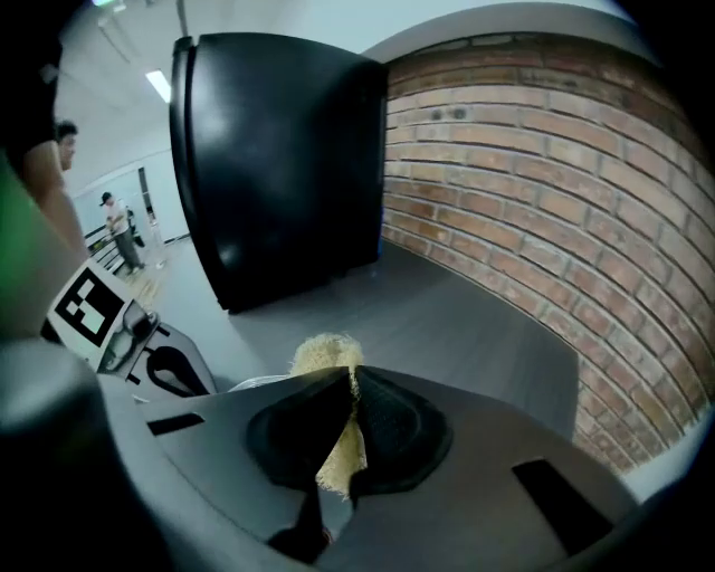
Q: From the camera, how far is the point at (301, 325)?
A: 0.285 m, roughly.
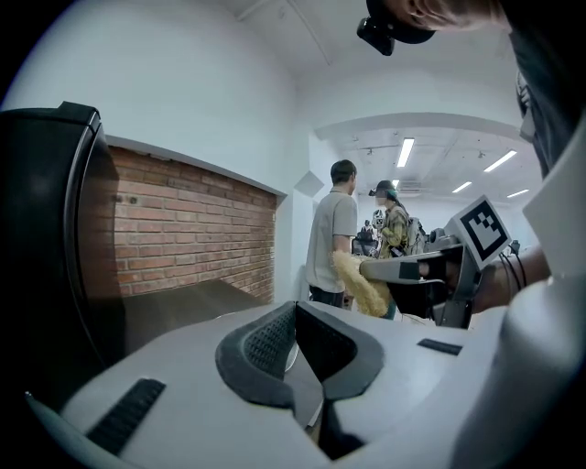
Q: From the camera, how far is the point at (412, 201)?
A: 4.279 m, roughly.
